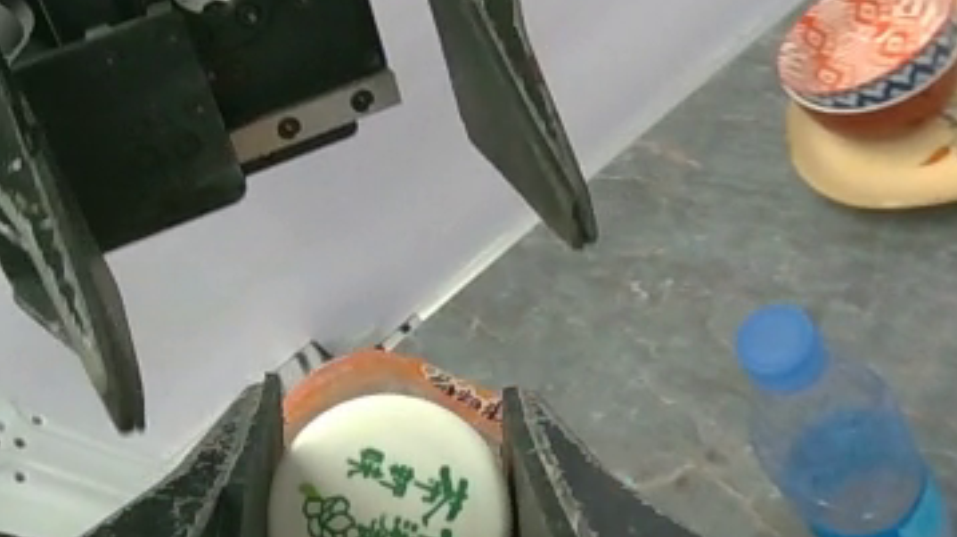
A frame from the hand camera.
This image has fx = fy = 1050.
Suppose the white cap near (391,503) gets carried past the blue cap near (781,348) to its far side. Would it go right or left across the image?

right

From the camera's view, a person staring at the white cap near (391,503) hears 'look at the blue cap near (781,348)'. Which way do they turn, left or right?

right

